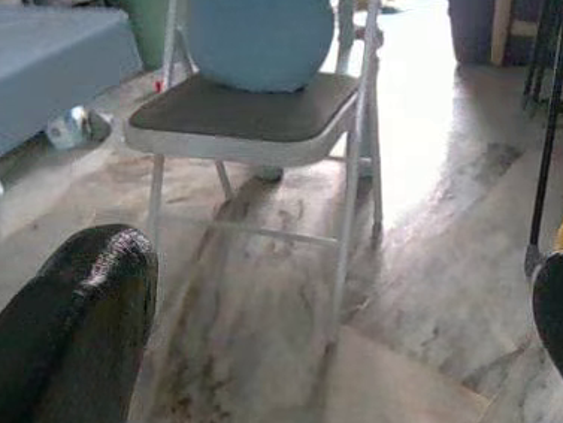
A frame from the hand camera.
The camera sees the spot at x=220, y=218 at a depth of 1474 millimetres.
Looking at the spot at x=245, y=387 and the spot at x=302, y=287, the camera sits closer to the spot at x=245, y=387.
A straight line from the spot at x=220, y=218 to the spot at x=245, y=387 would be 516 millimetres long.
The camera sees the spot at x=323, y=59 at a depth of 1098 millimetres.
From where the picture was taken, the spot at x=483, y=359 is about 1061 millimetres away.
The distance between the lens and the spot at x=414, y=344 is 1104 millimetres.
The estimated depth of the spot at x=244, y=313 from the camera is 1204 millimetres.
